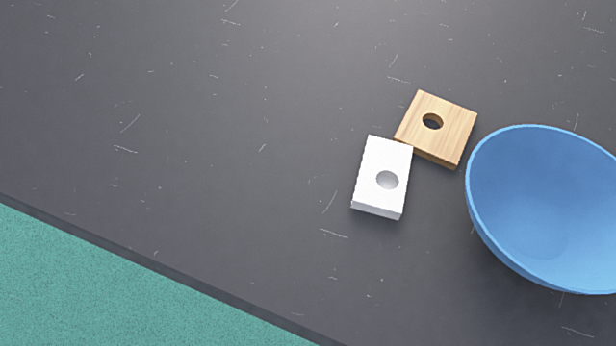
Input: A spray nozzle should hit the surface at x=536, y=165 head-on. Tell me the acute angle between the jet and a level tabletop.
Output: around 43°
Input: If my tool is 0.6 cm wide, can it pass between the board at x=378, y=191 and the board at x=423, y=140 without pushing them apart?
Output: no
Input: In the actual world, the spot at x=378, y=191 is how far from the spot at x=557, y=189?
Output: around 18.8 cm
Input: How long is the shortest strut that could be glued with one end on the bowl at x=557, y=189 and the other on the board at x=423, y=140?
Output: around 2.7 cm
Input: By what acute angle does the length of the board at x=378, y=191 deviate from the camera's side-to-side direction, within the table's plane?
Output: around 75°
